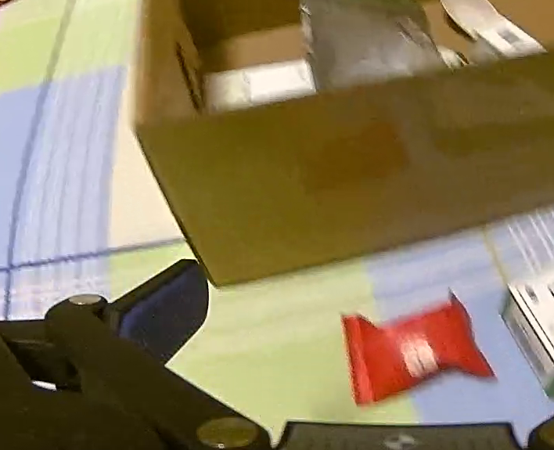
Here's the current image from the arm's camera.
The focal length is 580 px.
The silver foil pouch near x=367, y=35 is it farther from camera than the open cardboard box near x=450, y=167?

Yes

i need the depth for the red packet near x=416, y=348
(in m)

0.264 meters

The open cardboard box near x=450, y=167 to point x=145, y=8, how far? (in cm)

16.4 centimeters

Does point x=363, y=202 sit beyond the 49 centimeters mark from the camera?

No

